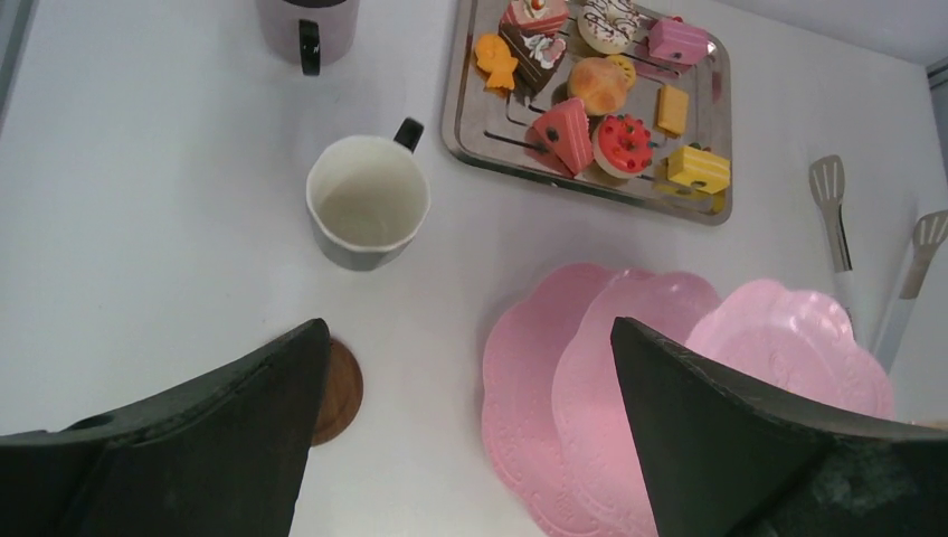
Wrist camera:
If the mauve mug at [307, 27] were moved to the opposite side of the gripper, would it then be to the right of the gripper from the camera's view? -> Yes.
Would tapping the mauve mug from the left move it closer to the middle of the image? -> Yes.
